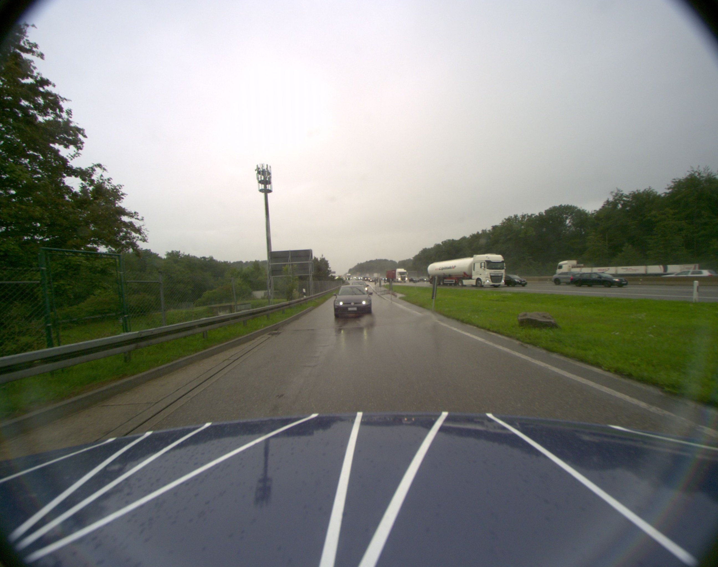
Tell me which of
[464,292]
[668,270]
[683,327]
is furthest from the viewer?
[668,270]

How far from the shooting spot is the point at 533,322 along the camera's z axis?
21.9 ft

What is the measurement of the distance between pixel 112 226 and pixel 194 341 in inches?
150

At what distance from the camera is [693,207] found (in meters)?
65.2

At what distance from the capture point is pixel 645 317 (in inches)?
385

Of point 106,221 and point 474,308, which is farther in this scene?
point 474,308

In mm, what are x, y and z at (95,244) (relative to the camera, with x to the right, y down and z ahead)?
(-6712, -1060, 6393)

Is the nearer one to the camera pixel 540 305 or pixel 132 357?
pixel 132 357

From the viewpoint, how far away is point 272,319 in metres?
11.2

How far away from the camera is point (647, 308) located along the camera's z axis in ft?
36.1

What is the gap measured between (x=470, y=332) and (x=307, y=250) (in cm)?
2060

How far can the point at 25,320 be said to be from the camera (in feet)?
26.3

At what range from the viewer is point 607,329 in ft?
24.2

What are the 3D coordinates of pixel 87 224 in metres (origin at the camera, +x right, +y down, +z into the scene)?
(-6.73, -1.52, 6.22)

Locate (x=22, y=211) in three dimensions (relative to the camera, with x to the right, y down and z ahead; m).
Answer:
(-7.45, -1.65, 5.55)

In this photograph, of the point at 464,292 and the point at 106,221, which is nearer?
the point at 106,221

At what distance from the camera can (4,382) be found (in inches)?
112

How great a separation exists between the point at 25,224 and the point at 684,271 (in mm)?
53737

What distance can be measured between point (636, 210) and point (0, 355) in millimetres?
121968

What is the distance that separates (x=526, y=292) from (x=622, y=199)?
310 ft

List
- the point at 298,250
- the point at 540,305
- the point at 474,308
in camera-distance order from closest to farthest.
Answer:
the point at 474,308
the point at 540,305
the point at 298,250

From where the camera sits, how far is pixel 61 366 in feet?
10.9

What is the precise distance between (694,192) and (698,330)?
9964 centimetres
